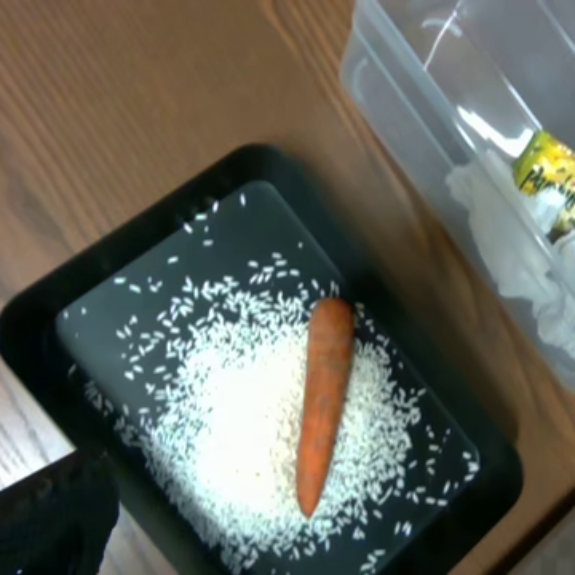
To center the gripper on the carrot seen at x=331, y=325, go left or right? left
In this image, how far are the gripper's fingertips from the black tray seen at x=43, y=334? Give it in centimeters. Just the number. 26.8
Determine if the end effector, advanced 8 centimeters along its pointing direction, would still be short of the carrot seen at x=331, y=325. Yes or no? yes
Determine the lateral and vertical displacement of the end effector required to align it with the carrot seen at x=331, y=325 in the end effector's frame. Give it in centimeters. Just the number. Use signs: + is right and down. [-1.5, 8.4]
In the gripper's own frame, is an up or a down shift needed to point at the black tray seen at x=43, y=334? down
